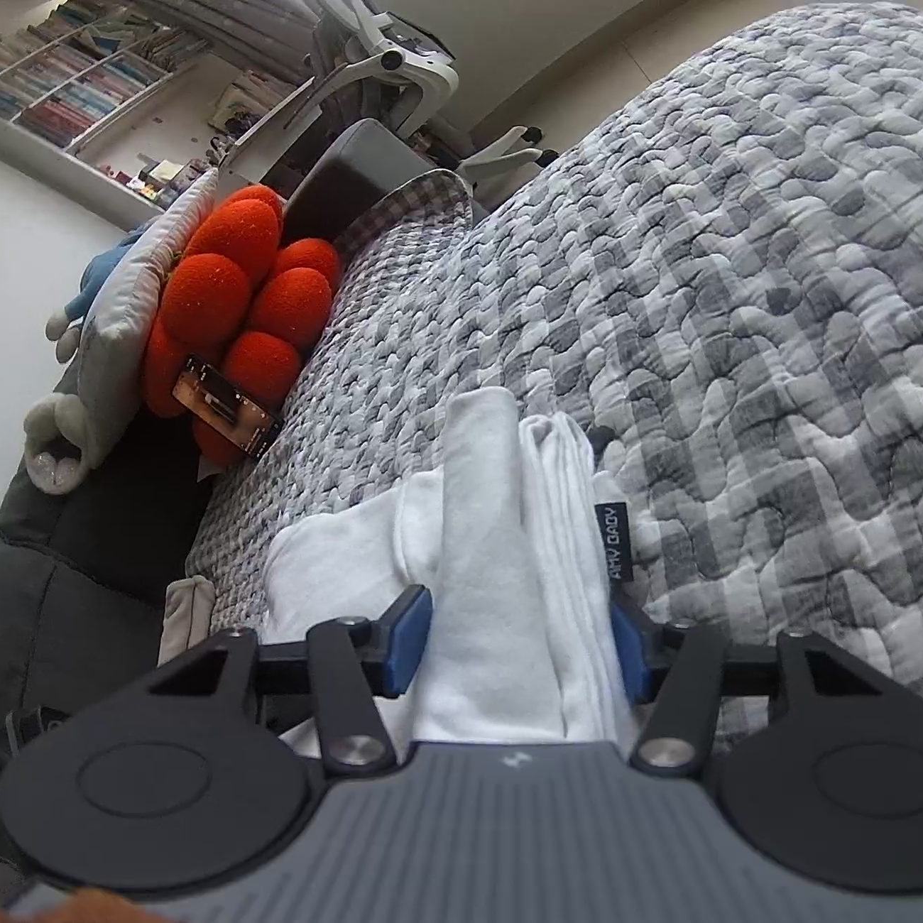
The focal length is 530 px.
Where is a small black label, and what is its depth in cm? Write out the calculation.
Pixel: (609, 514)
Edge pixels: (609, 502), (622, 582)
Apparent size = sqrt((622 - 609)^2 + (582 - 502)^2) = 81 px
Physical size: about 2.4 cm
Distance = focal length * physical size / apparent size = 530 * 2.4 / 81 = 15.7 cm
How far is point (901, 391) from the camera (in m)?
0.111
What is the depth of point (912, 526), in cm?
9.9
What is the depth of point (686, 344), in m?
0.176
